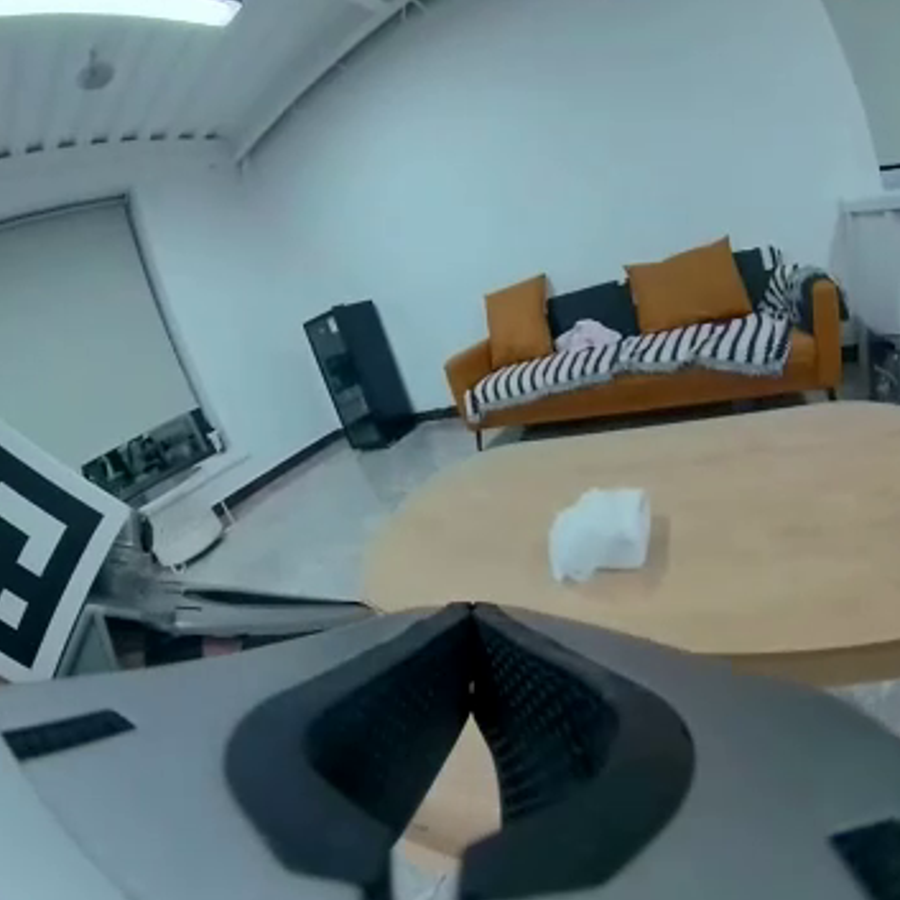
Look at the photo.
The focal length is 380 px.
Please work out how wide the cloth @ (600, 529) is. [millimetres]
Close to 114 millimetres.
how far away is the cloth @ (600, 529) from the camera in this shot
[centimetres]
Around 40.1 centimetres.
